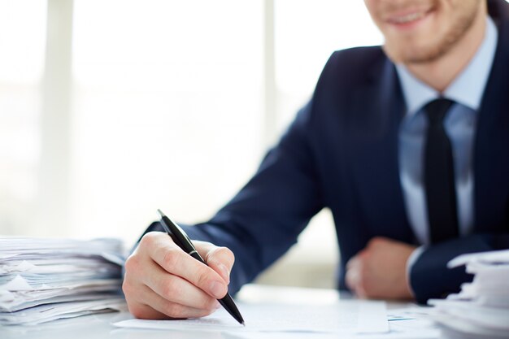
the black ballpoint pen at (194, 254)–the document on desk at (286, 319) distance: 119mm.
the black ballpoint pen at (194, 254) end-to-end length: 154mm.
